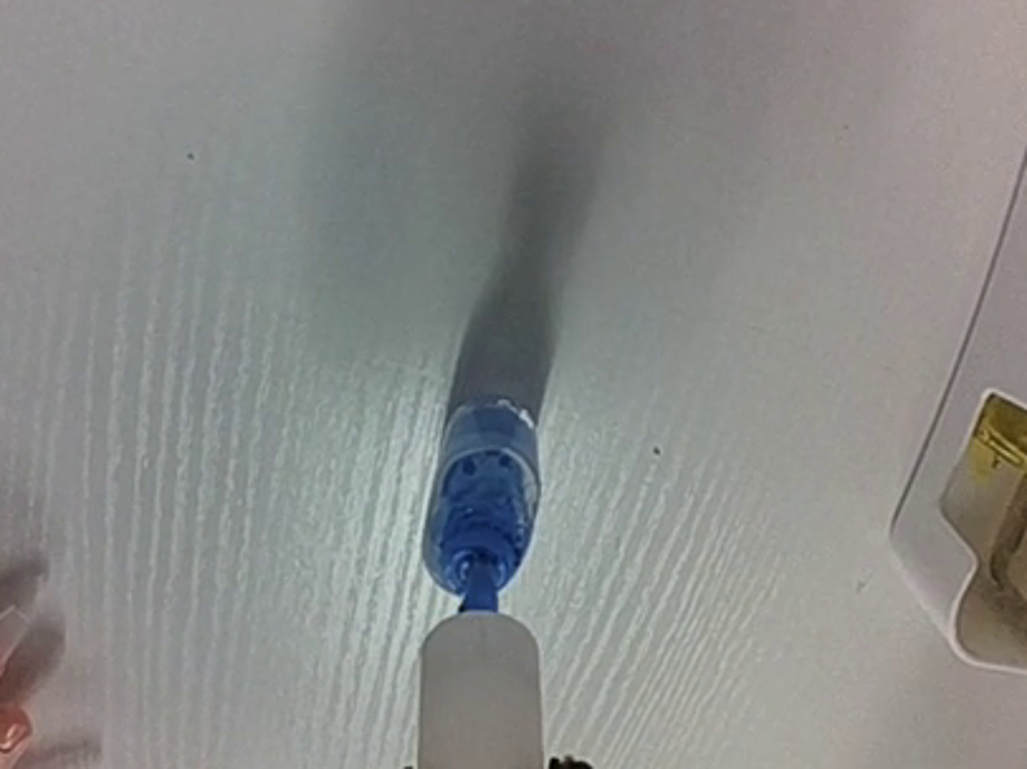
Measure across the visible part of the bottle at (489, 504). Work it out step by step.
Real span ≈ 1.8 cm
Edges: (434, 494), (534, 513)
Span in the image = √((534 - 434)² + (513 - 494)²) = 102 px
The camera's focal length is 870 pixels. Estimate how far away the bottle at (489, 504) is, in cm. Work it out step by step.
Distance = focal length · real span / span in the image = 870 · 1.8 / 102 = 15.4 cm
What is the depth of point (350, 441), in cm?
19.5
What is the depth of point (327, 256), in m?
0.183
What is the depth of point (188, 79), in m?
0.174
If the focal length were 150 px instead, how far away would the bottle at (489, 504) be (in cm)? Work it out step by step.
Distance = focal length · real span / span in the image = 150 · 1.8 / 102 = 2.6 cm
